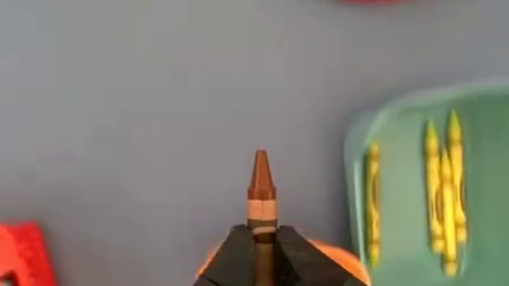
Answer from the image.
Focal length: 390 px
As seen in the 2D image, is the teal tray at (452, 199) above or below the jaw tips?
Above.
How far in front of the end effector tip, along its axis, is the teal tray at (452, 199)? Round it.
15 cm.
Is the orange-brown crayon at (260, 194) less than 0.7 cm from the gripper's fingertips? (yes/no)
No.
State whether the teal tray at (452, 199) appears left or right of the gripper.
Right.
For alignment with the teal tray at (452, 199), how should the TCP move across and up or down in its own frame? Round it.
Right by 14 cm and down by 4 cm.
